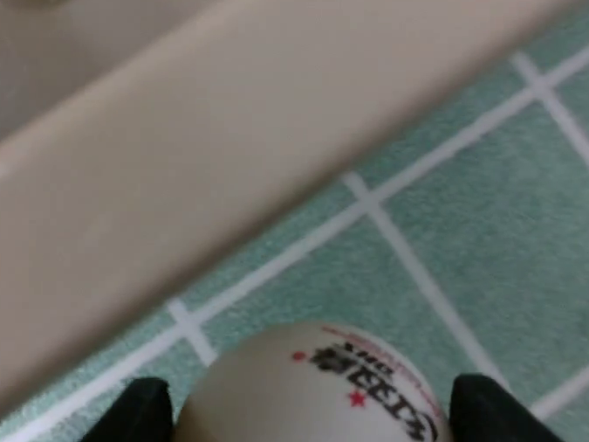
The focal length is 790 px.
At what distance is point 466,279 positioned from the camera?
14.3cm

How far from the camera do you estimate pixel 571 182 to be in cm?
14.7

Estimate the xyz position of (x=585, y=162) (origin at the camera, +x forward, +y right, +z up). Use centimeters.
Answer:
(14.8, 5.4, 1.1)

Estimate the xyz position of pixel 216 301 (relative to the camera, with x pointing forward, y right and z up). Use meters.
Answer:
(0.138, -0.014, -0.014)

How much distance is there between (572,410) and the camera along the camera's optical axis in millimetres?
140

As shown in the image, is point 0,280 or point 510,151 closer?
point 0,280

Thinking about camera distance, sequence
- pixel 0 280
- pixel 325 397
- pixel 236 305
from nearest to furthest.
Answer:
pixel 0 280 → pixel 325 397 → pixel 236 305

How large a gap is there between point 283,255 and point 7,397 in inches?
3.69

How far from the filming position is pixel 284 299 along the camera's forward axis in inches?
5.48

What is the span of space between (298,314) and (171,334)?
22mm

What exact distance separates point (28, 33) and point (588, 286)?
0.359 ft

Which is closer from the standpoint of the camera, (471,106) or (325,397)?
(325,397)

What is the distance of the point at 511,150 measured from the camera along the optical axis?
0.15m

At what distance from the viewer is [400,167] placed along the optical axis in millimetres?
145

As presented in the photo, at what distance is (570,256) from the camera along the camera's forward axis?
0.14 metres

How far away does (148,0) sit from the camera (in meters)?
0.14

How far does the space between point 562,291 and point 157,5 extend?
89 mm

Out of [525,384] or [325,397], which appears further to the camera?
[525,384]

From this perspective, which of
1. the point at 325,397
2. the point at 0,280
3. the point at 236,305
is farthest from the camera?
the point at 236,305

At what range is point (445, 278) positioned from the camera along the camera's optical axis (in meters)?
0.14

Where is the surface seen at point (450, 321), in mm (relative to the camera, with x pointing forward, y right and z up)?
(141, 28, -18)

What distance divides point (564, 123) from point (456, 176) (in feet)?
0.08

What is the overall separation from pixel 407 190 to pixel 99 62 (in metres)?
0.06
